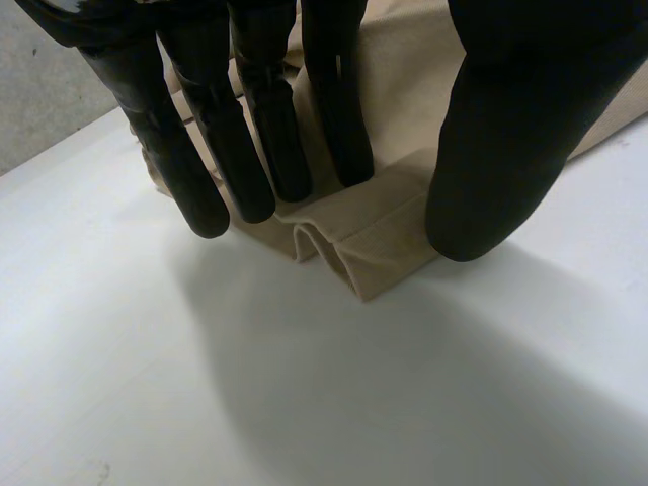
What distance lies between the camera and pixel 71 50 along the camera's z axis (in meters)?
0.515

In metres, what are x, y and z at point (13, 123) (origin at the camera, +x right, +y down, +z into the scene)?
(-0.405, -0.161, 0.512)

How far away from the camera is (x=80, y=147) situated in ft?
1.480

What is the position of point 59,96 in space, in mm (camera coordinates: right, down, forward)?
(-355, -200, 527)

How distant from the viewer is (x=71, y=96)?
53.4 cm

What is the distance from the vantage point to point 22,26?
0.483 m

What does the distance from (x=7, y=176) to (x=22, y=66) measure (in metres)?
0.140

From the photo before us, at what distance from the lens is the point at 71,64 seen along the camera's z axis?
521mm

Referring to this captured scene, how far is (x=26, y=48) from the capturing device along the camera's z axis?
492 millimetres

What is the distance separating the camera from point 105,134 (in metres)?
0.445

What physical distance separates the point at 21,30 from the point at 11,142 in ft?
0.453

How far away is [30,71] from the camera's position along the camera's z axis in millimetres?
502

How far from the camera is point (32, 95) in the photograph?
51.2 cm

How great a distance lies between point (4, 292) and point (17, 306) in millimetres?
26

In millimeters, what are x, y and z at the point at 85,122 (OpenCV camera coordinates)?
(-335, -174, 551)
